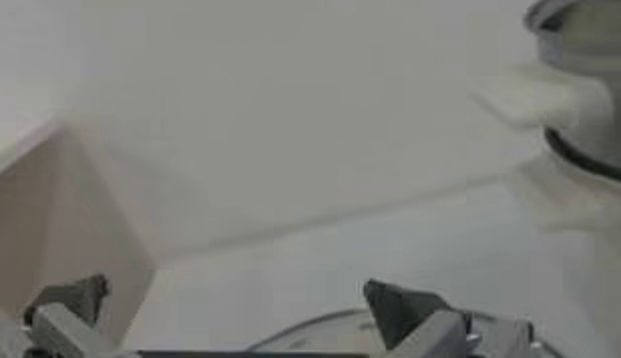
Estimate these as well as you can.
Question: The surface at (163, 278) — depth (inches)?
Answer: 29.4

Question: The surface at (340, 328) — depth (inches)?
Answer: 21.8

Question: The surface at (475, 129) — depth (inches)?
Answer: 28.6

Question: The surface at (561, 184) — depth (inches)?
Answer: 16.0

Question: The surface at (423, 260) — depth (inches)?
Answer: 25.1

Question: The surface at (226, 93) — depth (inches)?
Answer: 28.5

